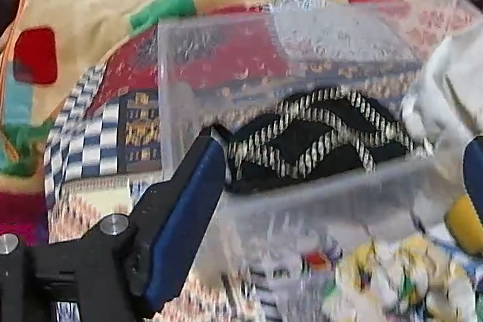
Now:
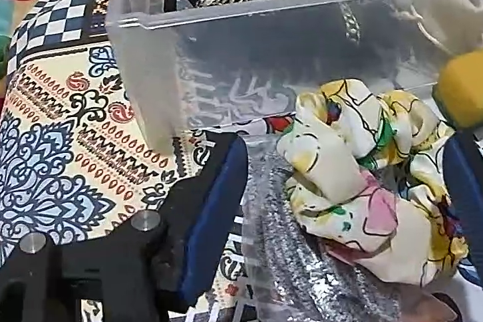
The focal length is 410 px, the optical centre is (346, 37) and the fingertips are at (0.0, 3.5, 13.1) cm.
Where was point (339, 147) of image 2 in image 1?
[371, 307]
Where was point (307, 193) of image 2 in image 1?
out of view
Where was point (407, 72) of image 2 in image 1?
[422, 199]
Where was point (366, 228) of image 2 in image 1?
out of view
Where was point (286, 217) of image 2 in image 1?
out of view
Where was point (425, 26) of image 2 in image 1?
[438, 161]
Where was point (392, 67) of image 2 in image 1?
[409, 196]
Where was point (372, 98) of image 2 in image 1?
[395, 257]
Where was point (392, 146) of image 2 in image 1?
[411, 293]
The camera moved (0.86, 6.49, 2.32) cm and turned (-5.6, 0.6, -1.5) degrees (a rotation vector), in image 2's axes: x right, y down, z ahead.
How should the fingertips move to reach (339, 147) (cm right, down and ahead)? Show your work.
Same point in image 1: (371, 307)
Lens distortion: too large to triangulate
Depth by eye ≈ 13.1 cm
Right of the camera = (x - centre x) × depth / focal length = (339 - 346) × 13.1 / 410 = -0.2 cm
Down from the camera = (y - centre y) × depth / focal length = (147 - 37) × 13.1 / 410 = 3.5 cm
From the fingertips = (right, down, depth) - fingertips = (-0.2, 3.5, 13.1) - (0.0, 3.5, 13.1) = (-0.2, 0.0, 0.0) cm
Between the fingers? yes
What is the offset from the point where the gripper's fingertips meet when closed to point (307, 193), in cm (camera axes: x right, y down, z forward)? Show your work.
Same point in image 1: out of view, so can't triangulate
Depth by eye ≈ 12.7 cm
Right of the camera ≈ -1.3 cm
Down from the camera ≈ 5.1 cm
From the fingertips = (right, down, depth) - fingertips = (-1.3, 5.1, 12.7) - (0.0, 3.5, 13.1) = (-1.3, 1.6, -0.4) cm
Between the fingers? maybe
